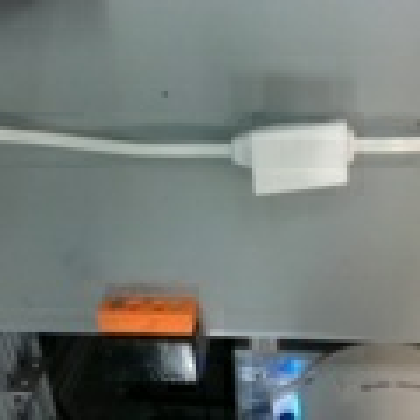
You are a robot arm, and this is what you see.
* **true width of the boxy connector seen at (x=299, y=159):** 0.03 metres
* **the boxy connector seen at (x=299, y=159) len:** 0.05 metres
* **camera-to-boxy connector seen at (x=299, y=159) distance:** 0.24 metres
